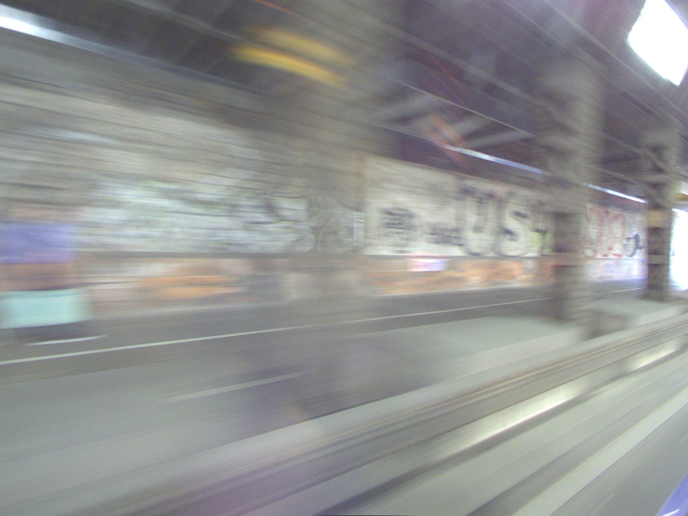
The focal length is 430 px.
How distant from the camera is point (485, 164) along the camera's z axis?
45.4 ft

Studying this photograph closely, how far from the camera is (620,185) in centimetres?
1996

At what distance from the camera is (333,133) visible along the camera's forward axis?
2521 mm

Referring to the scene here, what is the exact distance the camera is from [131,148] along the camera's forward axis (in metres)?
7.58

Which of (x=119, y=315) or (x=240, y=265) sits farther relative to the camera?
(x=240, y=265)

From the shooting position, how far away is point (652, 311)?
5367 millimetres

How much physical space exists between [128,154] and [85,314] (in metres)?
2.69

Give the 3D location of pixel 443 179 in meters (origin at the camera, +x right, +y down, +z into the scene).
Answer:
(3.04, -2.29, 12.71)

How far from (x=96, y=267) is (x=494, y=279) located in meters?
11.6

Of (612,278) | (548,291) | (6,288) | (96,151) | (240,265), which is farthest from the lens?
(612,278)

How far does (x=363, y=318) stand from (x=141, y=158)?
15.7 ft

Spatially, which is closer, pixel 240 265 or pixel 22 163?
pixel 22 163

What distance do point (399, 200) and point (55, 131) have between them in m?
7.65

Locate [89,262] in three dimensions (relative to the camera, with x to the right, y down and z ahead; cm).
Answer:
(-413, 7, 719)

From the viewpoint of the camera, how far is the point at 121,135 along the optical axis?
7501 mm

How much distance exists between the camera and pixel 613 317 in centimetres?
516

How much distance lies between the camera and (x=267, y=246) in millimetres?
9242

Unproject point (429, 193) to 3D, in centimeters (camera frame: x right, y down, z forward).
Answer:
(254, -182, 1237)

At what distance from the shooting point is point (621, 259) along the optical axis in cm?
2120

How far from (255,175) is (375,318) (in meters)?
3.91

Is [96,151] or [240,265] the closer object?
[96,151]

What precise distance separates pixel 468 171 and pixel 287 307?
7.88m

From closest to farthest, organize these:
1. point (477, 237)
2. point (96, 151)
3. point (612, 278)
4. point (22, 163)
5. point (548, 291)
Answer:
point (548, 291) < point (22, 163) < point (96, 151) < point (477, 237) < point (612, 278)
